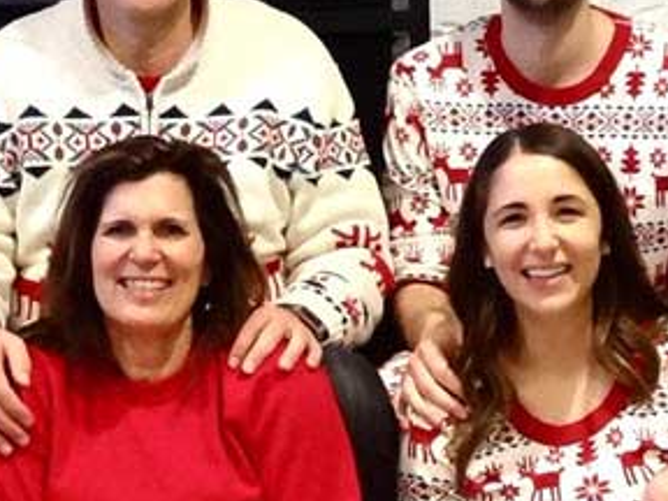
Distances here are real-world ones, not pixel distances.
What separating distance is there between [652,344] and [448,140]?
44cm

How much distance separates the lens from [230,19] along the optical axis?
2.53m

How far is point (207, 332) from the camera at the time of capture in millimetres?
2209

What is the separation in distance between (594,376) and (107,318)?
0.54 m

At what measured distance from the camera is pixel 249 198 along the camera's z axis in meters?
2.44

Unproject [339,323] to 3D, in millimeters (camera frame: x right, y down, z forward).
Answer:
(6, 85, 2334)

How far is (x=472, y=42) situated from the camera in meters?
2.63

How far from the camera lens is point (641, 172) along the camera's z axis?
2.52m

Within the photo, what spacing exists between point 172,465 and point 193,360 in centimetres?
13

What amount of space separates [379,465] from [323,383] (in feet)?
0.50

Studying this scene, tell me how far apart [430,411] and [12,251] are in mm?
568

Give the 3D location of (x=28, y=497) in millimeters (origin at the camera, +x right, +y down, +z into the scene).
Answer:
(-324, 263, 2111)

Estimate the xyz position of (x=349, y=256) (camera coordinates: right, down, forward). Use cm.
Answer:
(2, 1, 242)

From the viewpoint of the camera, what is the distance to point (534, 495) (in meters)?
2.19

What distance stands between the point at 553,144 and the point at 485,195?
0.31ft

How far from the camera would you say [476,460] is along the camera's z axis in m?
2.21

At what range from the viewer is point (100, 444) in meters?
2.13

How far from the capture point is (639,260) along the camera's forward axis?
7.53 feet
